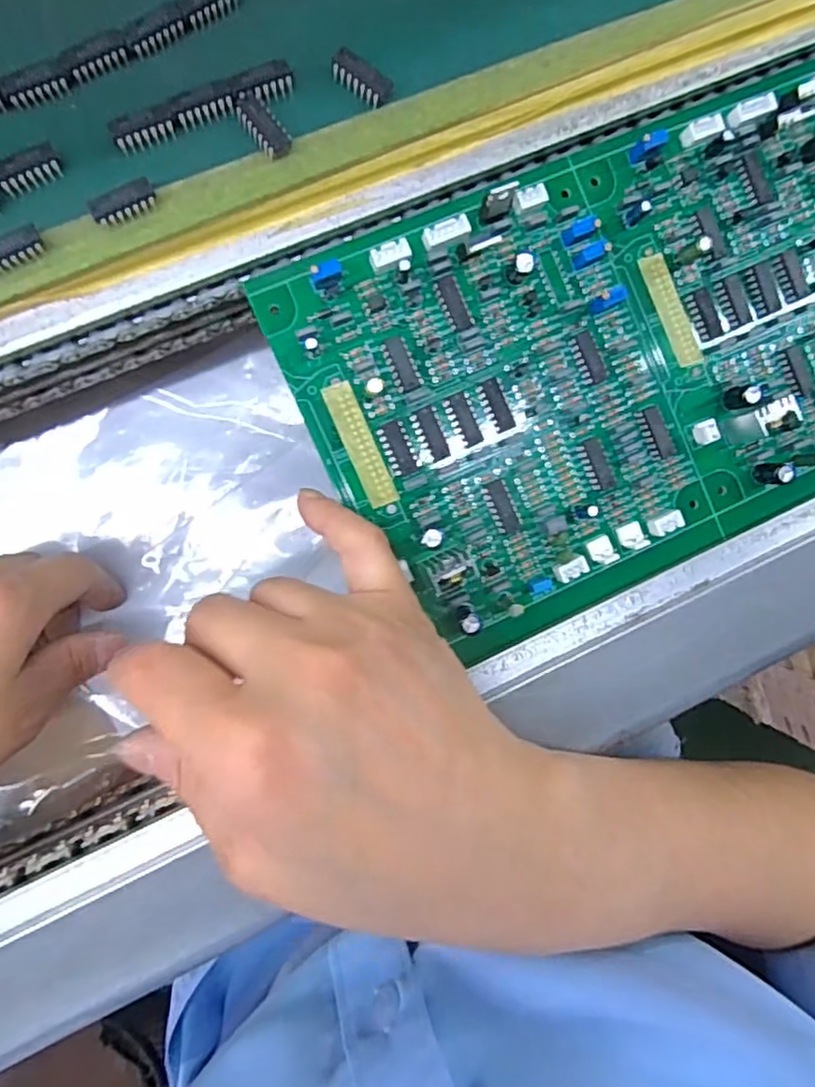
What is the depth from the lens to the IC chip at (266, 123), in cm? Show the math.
Opposite edges: (241, 96), (284, 157)
Real span across the view ≈ 2.3 cm
Apparent span = √((284 - 241)² + (157 - 96)²) = 75 px
Focal length ≈ 630 px
Distance from the camera = focal length · real span / apparent span = 630 · 2.3 / 75 = 19.3 cm
